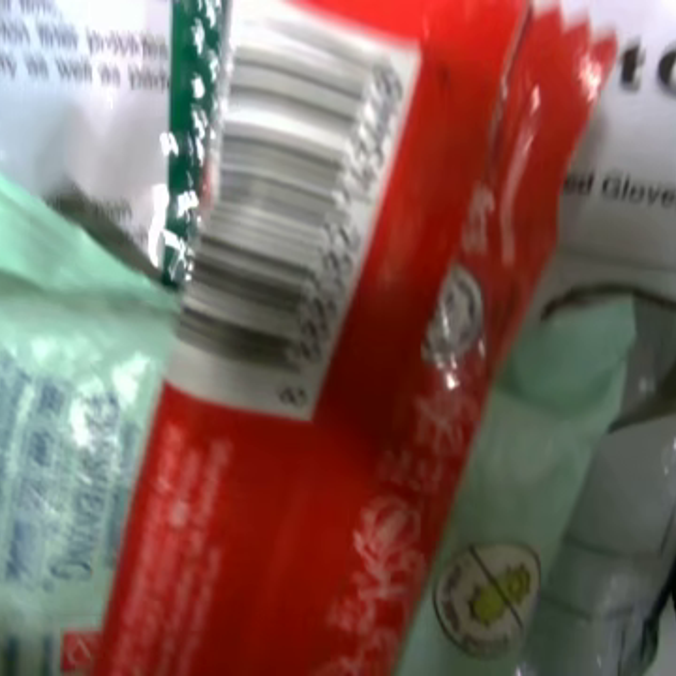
alignment offset from the gripper's centerline to the barcode at (320, 77) (inches): left: 0.1, up: 2.7
